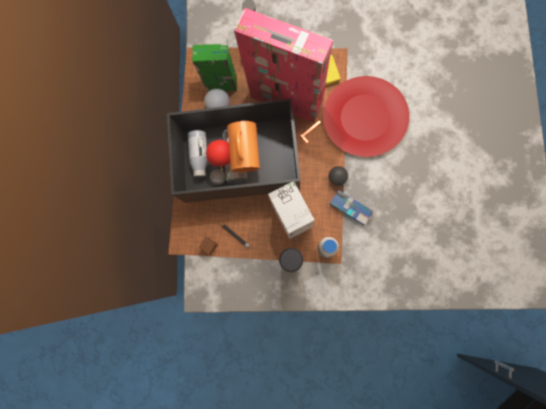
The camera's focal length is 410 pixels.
As for pixel (402, 391) and the cube at (208, 245), the farther away is pixel (402, 391).
The distance from the cube at (208, 245) to the bottle at (328, 247) is 11.7 inches.
From where the picture was taken, pixel (306, 177) is about 42.0 inches away.
Along the camera's viewing axis, the ball at (217, 177) is 40.8 inches out.
